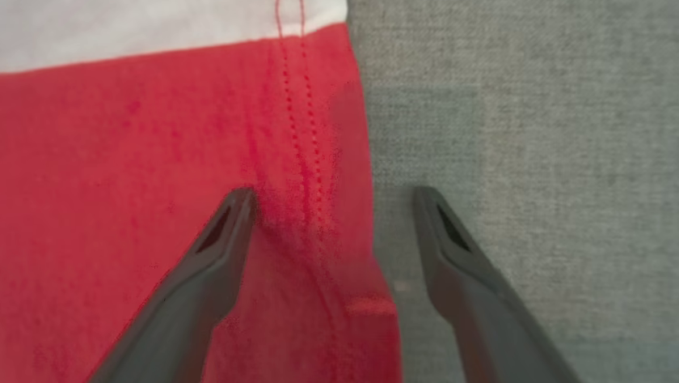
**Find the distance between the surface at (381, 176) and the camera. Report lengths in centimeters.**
10.5 centimeters

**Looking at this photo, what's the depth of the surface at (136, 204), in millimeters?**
107 millimeters

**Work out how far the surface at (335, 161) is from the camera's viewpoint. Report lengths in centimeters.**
10.3 centimeters

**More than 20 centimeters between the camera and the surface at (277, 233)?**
No

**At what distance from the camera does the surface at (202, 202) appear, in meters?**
0.106 meters

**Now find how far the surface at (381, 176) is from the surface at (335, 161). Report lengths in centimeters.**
1.3 centimeters

